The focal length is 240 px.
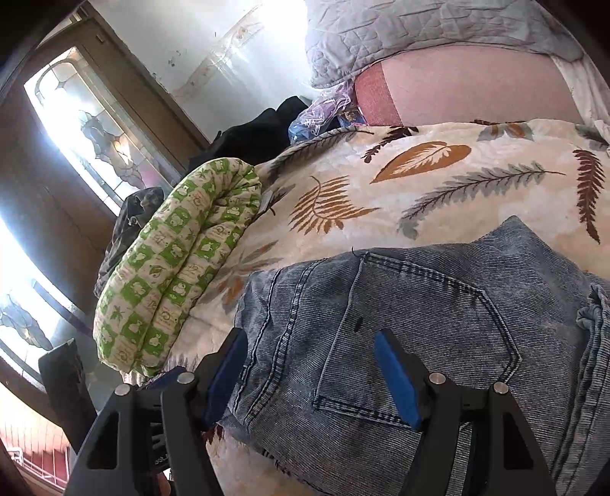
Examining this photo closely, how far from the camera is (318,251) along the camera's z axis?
11.67 inches

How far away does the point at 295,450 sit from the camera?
12.4 cm

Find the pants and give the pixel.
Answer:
(400, 305)

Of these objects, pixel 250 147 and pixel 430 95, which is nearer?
pixel 430 95

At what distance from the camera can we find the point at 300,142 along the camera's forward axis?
51.1 cm

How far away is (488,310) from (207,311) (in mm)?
338

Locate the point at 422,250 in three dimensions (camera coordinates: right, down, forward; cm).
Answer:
(8.5, -1.4, 16.2)

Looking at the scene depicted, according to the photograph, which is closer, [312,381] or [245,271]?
[312,381]

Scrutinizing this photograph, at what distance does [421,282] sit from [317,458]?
138 mm

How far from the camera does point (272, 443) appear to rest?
0.133 metres

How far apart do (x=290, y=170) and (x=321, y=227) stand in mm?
243

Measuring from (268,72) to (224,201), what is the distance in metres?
0.653

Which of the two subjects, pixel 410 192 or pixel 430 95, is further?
pixel 430 95

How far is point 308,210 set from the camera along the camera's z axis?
380mm

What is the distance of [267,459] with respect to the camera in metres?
0.148

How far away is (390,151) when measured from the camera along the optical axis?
0.381m

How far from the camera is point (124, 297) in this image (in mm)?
273

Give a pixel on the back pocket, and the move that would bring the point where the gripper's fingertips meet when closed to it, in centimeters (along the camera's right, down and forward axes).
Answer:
(419, 335), offset (7.0, 0.6, 0.5)

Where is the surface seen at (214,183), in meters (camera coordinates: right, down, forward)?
(-0.181, -0.162, 0.397)

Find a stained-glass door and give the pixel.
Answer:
[95, 126]
